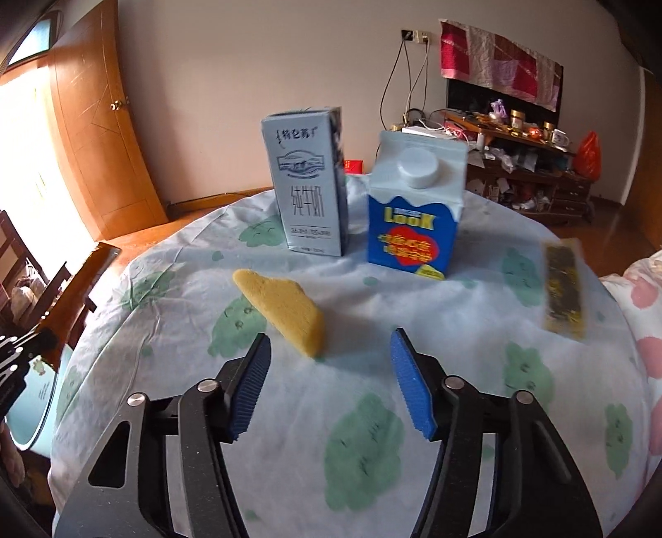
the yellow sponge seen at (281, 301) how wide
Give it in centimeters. Something like 3.0 centimeters.
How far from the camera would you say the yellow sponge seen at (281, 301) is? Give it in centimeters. That's 16.4 centimeters.
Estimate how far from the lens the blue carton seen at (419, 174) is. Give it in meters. It's roughly 0.156 meters from the lens.
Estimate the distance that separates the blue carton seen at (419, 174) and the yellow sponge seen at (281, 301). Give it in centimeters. Best guess: 12.5 centimeters.
